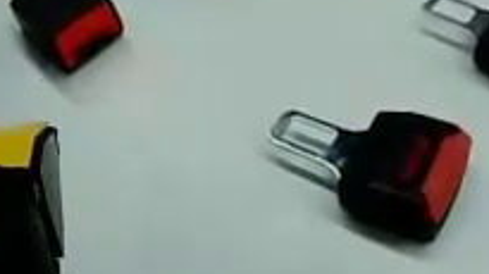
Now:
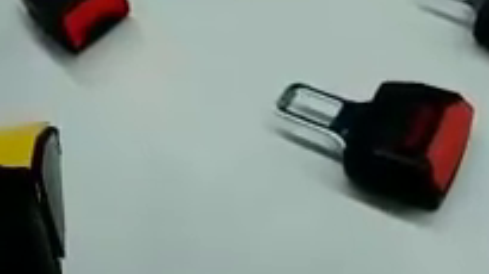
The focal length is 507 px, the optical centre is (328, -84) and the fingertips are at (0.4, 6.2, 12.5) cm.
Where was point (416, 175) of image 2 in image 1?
[411, 208]
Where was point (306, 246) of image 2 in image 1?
out of view
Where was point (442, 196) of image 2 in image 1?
[437, 229]
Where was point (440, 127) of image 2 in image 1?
[436, 160]
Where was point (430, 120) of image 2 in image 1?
[426, 152]
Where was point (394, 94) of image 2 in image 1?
[391, 123]
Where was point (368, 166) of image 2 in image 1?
[363, 199]
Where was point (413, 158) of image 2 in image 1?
[409, 192]
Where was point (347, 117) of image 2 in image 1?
[342, 147]
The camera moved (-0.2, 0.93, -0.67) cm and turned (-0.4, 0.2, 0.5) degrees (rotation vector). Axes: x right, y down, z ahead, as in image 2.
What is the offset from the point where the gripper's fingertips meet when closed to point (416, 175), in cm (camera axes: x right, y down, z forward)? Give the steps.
Match in image 1: (411, 208)
Lens distortion: too large to triangulate
Estimated depth ≈ 18.0 cm
Right of the camera ≈ 3.5 cm
Down from the camera ≈ 10.3 cm
From the fingertips = (right, down, depth) - fingertips = (3.5, 10.3, 18.0) - (0.4, 6.2, 12.5) = (3.1, 4.1, 5.5) cm
Is that point where the fingertips would close? no
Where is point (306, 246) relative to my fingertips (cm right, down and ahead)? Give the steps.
Match in image 1: out of view, so can't triangulate
Estimated depth ≈ 17.4 cm
Right of the camera ≈ -0.9 cm
Down from the camera ≈ 13.5 cm
From the fingertips = (right, down, depth) - fingertips = (-0.9, 13.5, 17.4) - (0.4, 6.2, 12.5) = (-1.3, 7.3, 4.9) cm
Is that point where the fingertips would close? no
